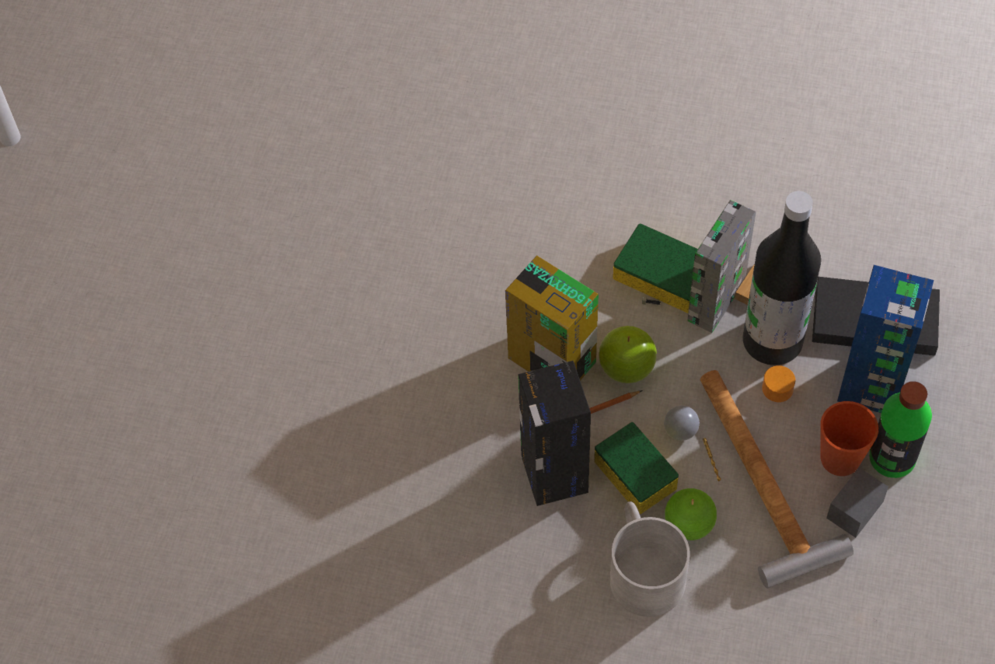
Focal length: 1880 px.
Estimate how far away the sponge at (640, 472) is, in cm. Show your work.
Actual span ~ 9.8 cm
Endpoints: (609, 436), (662, 498)
Apparent span = sqrt((662 - 609)**2 + (498 - 436)**2) = 82 px
Depth = focal length * actual span / apparent span = 1880 * 9.8 / 82 = 224.7 cm
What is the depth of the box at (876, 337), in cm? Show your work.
Actual span ~ 7.0 cm
Endpoints: (855, 332), (915, 348)
Apparent span = sqrt((915 - 855)**2 + (348 - 332)**2) = 62 px
Depth = focal length * actual span / apparent span = 1880 * 7.0 / 62 = 212.3 cm
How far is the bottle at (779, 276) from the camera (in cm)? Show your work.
Actual span ~ 7.4 cm
Endpoints: (753, 271), (816, 284)
Apparent span = sqrt((816 - 753)**2 + (284 - 271)**2) = 64 px
Depth = focal length * actual span / apparent span = 1880 * 7.4 / 64 = 217.4 cm
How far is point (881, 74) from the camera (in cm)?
256.7
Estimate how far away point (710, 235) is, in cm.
225.1
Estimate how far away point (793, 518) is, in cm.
220.5
